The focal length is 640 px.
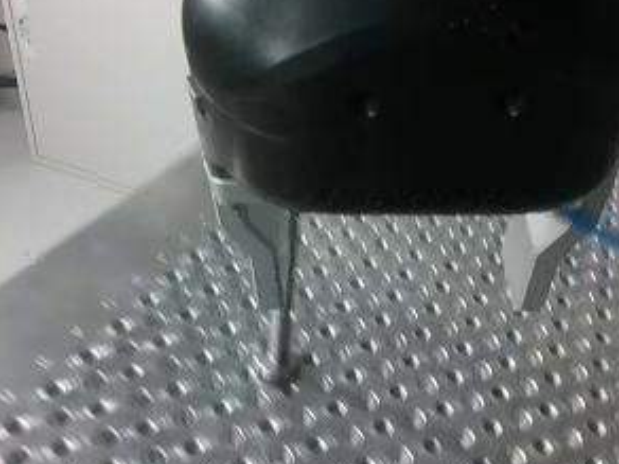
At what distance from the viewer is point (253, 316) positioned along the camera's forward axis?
0.298 meters

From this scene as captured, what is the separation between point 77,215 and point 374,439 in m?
1.465

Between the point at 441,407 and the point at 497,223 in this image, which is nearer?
the point at 441,407

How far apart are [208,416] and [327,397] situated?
4.8cm

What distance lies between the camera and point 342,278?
0.328m

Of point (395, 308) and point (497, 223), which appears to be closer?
point (395, 308)

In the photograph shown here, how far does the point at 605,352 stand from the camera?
0.976ft

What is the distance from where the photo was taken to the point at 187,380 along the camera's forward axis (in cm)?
26.2

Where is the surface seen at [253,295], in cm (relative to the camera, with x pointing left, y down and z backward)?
(2.7, 3.1, -31.0)

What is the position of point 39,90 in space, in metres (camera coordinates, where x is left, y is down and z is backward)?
(0.658, -0.346, -1.639)

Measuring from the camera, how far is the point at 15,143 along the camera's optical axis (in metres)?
1.855

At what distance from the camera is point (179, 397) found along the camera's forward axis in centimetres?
25.5

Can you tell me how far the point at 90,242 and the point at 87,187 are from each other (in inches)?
56.55

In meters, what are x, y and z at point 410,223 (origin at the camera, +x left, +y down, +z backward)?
(-0.059, -0.005, -0.377)

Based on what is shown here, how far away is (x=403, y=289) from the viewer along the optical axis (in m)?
0.325

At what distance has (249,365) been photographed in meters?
0.272

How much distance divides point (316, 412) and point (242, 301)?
7.3cm

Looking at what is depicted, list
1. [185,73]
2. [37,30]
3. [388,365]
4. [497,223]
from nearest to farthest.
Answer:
[388,365], [497,223], [185,73], [37,30]

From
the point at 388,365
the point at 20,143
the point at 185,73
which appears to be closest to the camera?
the point at 388,365

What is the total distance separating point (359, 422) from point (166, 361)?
0.084m

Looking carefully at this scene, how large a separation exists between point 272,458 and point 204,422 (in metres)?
0.030

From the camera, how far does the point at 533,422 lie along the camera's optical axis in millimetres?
259
